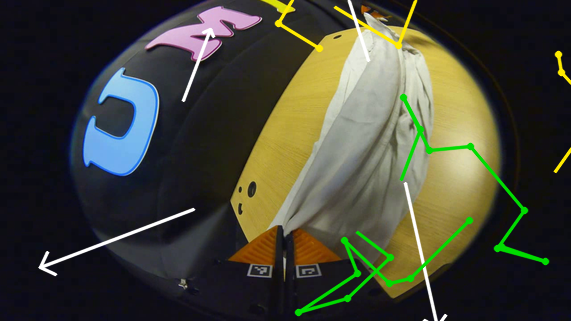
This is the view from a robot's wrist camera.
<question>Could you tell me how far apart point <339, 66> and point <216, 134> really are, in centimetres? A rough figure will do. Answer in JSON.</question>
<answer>{"answer_cm": 45}</answer>
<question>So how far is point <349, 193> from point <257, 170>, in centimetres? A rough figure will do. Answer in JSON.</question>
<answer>{"answer_cm": 34}</answer>
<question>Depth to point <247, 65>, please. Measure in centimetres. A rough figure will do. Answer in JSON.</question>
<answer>{"answer_cm": 33}</answer>
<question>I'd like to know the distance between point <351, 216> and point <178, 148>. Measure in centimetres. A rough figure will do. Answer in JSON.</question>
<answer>{"answer_cm": 43}</answer>
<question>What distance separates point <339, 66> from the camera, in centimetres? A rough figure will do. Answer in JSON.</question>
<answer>{"answer_cm": 31}</answer>
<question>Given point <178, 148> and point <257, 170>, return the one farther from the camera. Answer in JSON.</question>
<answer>{"answer": "point <257, 170>"}</answer>
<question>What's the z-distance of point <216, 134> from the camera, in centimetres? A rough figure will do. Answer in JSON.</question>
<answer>{"answer_cm": 39}</answer>
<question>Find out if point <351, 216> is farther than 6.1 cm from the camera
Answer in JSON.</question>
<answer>{"answer": true}</answer>
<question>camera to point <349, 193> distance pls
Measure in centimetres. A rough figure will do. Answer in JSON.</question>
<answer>{"answer_cm": 15}</answer>
